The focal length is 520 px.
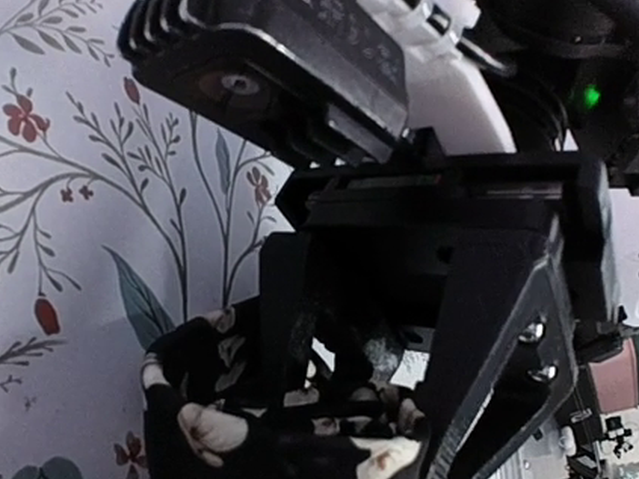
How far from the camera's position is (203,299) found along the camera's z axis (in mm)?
152

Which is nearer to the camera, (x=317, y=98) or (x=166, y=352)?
(x=317, y=98)

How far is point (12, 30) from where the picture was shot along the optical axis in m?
0.117

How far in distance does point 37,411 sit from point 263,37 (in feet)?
0.275

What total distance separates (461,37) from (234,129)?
52mm

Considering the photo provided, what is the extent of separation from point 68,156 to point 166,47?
0.208 ft

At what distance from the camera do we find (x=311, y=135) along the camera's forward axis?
9.6cm

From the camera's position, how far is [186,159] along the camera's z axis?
0.170 m

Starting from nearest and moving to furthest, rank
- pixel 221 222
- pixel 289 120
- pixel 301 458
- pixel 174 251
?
1. pixel 301 458
2. pixel 289 120
3. pixel 174 251
4. pixel 221 222

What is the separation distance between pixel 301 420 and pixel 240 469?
47 mm

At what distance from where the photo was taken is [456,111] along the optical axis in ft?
0.401

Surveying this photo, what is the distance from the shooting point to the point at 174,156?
16.4 centimetres

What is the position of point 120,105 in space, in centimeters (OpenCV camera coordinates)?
(-6.2, -4.2, 14.8)

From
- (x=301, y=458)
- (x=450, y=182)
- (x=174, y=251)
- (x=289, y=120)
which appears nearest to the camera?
(x=301, y=458)

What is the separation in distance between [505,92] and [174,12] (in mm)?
116

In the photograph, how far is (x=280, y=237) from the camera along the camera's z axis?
0.146 meters

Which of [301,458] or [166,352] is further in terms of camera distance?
[166,352]

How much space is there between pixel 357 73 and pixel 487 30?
105 millimetres

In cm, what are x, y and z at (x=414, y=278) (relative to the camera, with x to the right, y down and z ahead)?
(2.7, 1.1, 14.3)

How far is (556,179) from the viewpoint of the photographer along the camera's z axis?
116 mm

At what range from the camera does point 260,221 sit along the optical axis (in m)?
0.197

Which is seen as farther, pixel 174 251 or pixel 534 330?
pixel 174 251

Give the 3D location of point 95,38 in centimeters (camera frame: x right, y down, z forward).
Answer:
(-7.2, -6.6, 14.8)
